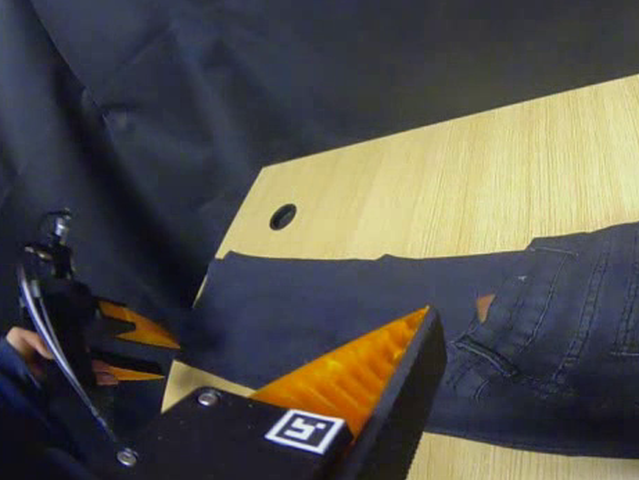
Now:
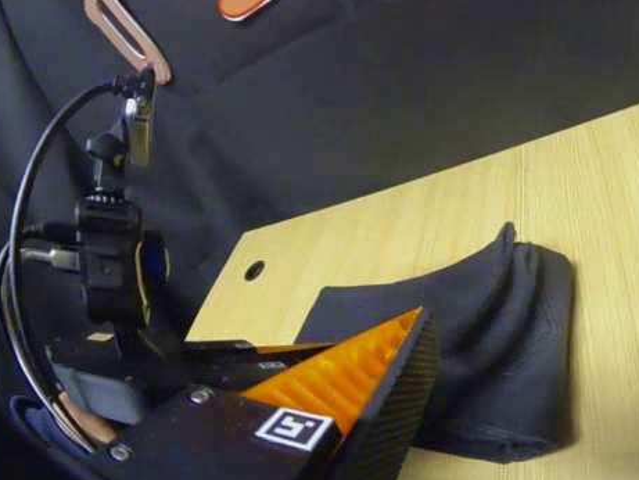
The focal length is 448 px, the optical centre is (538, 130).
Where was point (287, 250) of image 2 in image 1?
[327, 192]
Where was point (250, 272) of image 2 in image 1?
[276, 219]
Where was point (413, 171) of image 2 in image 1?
[498, 100]
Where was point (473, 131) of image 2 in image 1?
[587, 57]
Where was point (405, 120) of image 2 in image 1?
[508, 36]
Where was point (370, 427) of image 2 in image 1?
on the gripper
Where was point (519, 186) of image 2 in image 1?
out of view
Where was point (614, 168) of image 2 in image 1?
out of view
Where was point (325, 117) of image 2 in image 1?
[402, 27]
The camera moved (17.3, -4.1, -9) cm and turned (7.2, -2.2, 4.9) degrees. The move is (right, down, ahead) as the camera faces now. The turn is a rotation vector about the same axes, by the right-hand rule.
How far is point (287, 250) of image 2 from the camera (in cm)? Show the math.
Match in image 1: (327, 192)
Lens distortion: too large to triangulate
Depth ≈ 69.3 cm
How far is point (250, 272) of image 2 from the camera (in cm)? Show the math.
Match in image 1: (276, 219)
Lens distortion: too large to triangulate
Depth ≈ 68.0 cm
